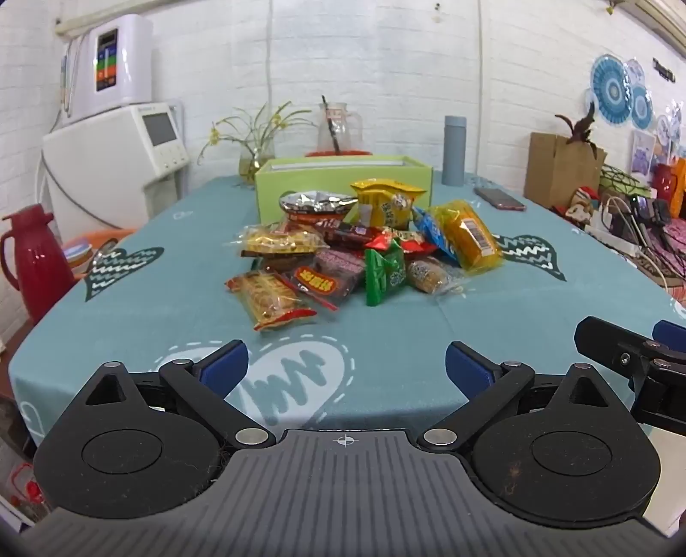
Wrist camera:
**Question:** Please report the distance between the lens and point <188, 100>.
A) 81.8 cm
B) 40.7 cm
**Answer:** A

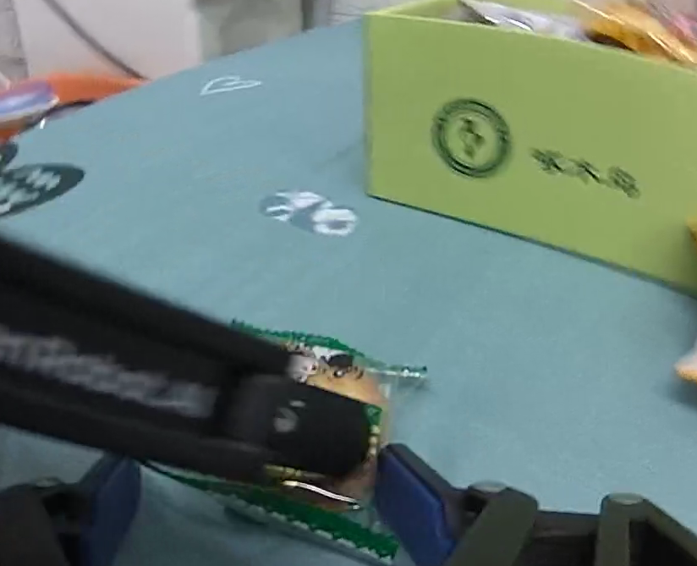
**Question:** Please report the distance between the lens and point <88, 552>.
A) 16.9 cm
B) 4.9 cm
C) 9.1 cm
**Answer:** C

